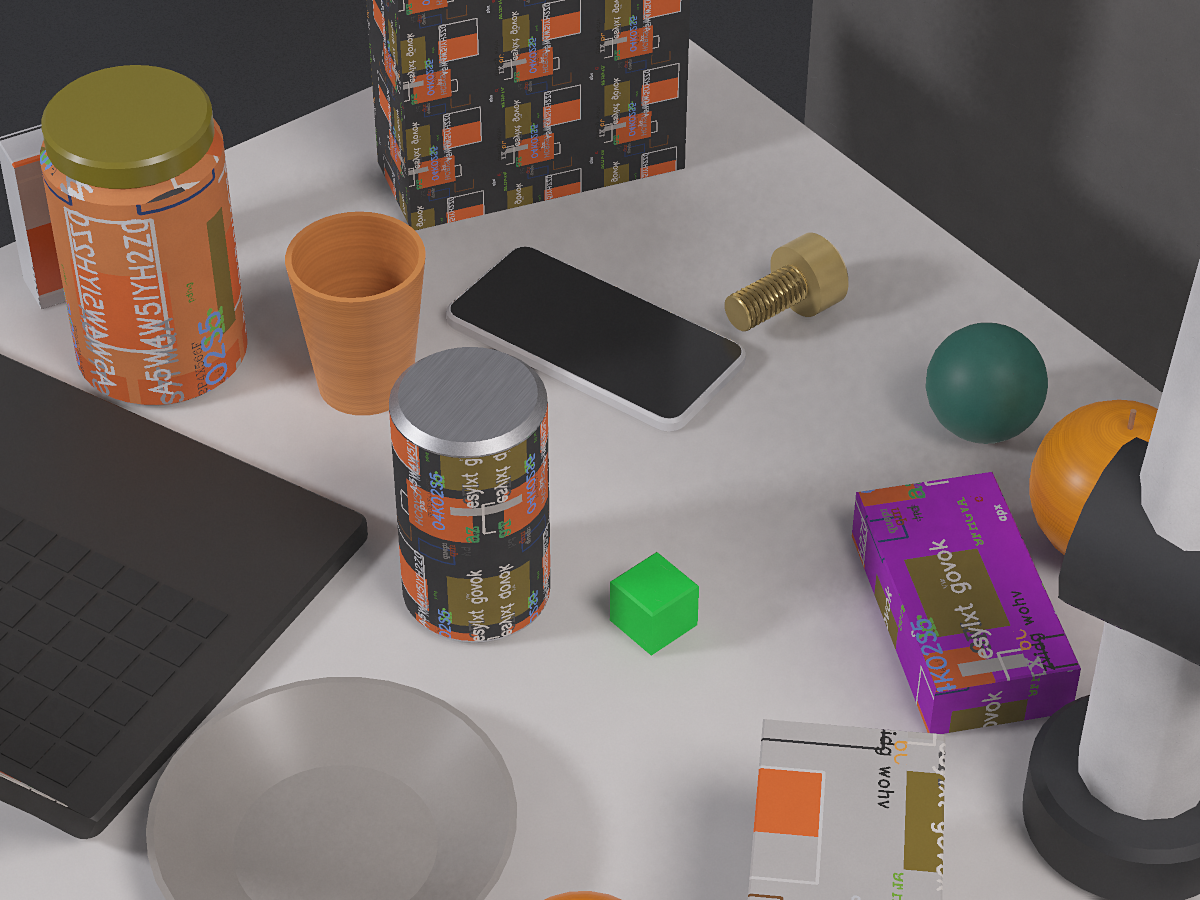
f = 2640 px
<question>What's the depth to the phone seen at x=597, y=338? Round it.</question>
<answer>4 ft</answer>
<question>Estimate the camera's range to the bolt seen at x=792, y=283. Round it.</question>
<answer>4 ft</answer>
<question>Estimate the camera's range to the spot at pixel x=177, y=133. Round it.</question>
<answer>4 ft</answer>
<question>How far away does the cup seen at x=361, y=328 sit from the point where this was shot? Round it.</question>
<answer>4 ft</answer>
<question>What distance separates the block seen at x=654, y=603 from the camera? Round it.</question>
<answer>4 ft</answer>
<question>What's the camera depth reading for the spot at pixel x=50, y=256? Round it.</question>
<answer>4 ft</answer>
